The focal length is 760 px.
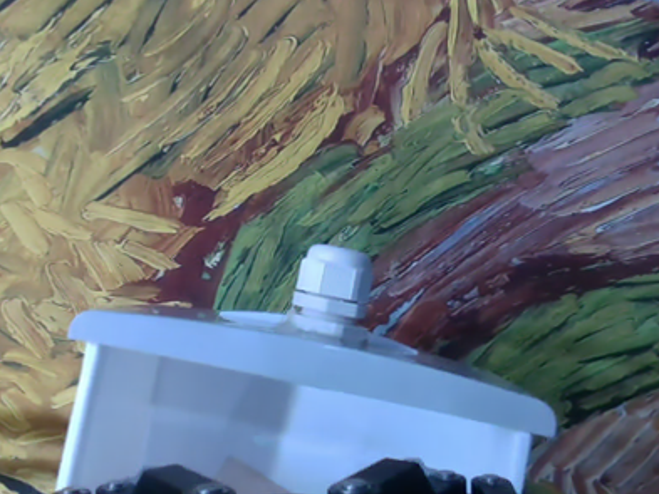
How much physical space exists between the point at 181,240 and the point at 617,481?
0.932 ft

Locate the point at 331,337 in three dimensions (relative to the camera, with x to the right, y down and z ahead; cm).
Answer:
(0.1, 3.2, 27.0)

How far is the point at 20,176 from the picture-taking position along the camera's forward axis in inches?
17.58

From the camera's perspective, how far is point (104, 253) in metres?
0.444

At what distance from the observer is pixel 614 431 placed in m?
0.435

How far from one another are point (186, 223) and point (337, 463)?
17.8 centimetres

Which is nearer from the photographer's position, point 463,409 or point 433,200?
point 463,409

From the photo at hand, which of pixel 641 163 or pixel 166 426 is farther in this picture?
pixel 641 163

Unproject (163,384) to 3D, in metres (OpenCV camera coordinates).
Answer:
(-0.075, 0.062, 0.337)

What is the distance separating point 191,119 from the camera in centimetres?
44.6

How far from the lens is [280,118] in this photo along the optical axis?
445 mm

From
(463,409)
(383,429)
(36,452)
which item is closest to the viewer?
(463,409)

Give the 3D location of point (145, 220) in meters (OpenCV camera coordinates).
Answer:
(-0.109, -0.016, 0.444)

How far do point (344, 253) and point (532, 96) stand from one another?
0.218 meters

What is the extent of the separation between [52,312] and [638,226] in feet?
1.123

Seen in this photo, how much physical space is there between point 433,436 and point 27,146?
0.967ft

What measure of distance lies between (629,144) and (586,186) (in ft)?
0.111

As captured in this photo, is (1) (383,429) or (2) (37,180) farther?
(2) (37,180)

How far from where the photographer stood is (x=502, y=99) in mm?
443

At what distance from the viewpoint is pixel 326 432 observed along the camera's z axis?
0.335 m

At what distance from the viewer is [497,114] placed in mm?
443

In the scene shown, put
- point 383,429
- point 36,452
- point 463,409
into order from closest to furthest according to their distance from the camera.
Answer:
point 463,409 → point 383,429 → point 36,452

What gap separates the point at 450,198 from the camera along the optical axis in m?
0.442
